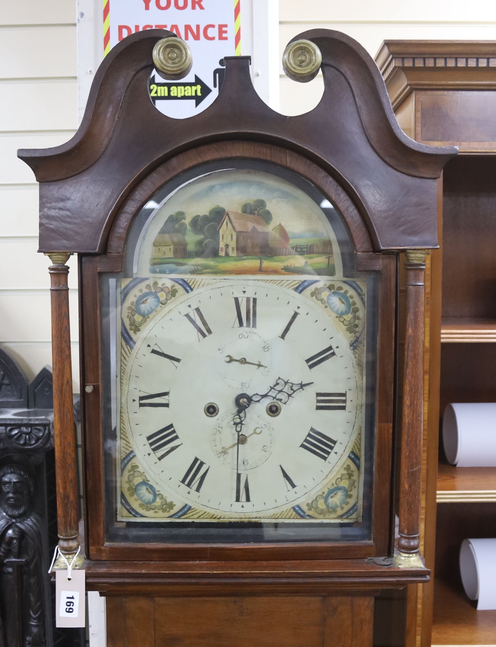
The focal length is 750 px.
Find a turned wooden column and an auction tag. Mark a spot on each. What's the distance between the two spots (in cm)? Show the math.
Turned wooden column: at (412, 413), depth: about 101.8 cm
Auction tag: at (70, 598), depth: about 101.9 cm
Gap in the image plane: about 52.8 cm
Depth gap = 101.9 - 101.8 = 0.1 cm
Straight-line distance = sqrt(gap in the image plane^2 + depth gap^2) = sqrt(52.8^2 + 0.1^2) = 52.8 cm
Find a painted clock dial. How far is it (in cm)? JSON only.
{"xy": [241, 360], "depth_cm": 104.0}
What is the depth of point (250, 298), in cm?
103.3
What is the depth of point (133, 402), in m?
1.037
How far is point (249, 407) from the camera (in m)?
1.044
